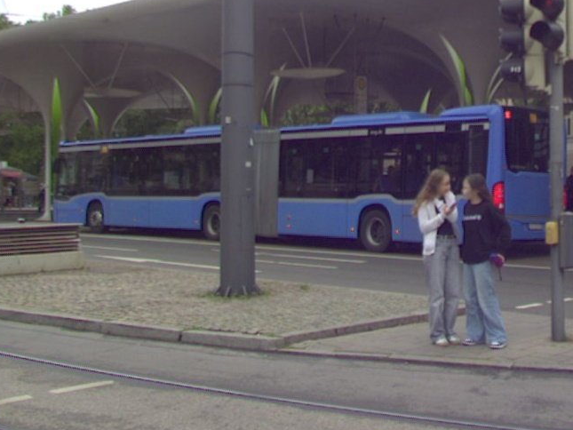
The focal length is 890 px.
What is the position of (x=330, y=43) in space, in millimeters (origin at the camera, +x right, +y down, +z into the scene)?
(1513, -5679, 29923)

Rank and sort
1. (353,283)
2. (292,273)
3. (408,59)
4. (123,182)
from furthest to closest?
(408,59), (123,182), (292,273), (353,283)

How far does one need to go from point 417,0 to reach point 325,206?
576cm

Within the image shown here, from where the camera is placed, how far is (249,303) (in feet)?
34.1

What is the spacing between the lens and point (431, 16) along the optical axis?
23.1 meters

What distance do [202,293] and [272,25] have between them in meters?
17.2

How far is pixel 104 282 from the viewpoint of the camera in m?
13.2

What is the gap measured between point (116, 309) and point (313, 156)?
1246 cm

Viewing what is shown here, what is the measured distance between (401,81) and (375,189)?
20509 millimetres

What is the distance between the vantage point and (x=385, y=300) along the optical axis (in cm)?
1036

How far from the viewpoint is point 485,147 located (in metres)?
17.4

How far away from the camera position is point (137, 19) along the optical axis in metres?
26.0

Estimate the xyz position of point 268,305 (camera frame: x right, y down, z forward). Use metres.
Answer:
(-0.17, 0.99, 10.25)

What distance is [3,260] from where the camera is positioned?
543 inches

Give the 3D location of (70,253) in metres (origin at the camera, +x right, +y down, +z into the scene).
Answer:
(-3.25, 0.55, 14.33)

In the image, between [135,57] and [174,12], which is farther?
[135,57]

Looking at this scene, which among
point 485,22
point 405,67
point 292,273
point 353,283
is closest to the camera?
point 353,283

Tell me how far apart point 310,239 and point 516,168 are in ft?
18.9

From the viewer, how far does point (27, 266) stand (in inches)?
549

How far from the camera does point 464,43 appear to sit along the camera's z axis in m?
24.0

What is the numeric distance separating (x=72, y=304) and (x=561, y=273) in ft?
19.2

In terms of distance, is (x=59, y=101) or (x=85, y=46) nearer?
(x=85, y=46)
